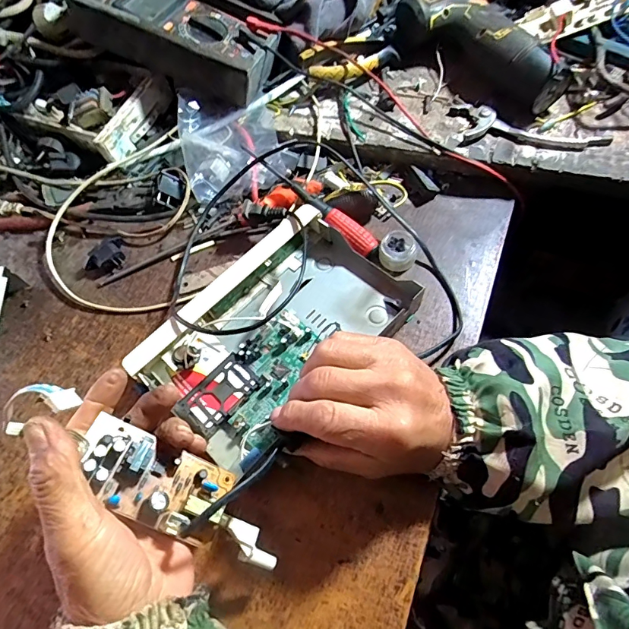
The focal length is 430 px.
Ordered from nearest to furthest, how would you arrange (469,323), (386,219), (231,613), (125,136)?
(231,613) < (469,323) < (386,219) < (125,136)

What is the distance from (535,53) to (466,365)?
32.0 cm

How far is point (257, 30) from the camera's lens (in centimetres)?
49.7

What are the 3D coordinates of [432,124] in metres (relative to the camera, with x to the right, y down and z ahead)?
(0.125, -0.201, 0.455)

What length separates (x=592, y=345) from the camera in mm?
352

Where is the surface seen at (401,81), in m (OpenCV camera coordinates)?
(0.101, -0.271, 0.499)

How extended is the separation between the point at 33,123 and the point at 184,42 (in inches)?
9.00

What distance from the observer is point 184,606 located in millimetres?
236

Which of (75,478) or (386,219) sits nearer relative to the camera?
(75,478)

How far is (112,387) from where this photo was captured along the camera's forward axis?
0.285 metres

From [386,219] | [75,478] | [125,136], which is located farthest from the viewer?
[125,136]

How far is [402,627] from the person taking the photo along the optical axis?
284 mm

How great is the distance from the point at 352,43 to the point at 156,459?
0.486m

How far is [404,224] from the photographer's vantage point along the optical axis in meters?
0.407

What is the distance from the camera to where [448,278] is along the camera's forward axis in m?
0.400

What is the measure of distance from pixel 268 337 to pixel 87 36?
1.355 feet

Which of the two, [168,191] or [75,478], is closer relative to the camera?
[75,478]

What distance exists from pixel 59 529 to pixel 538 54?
0.532m

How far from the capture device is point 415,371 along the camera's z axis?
278 mm

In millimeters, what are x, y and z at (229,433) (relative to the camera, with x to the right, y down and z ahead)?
(-70, 98, 353)

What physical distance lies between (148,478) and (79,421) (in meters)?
0.057

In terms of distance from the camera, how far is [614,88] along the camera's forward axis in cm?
43.3
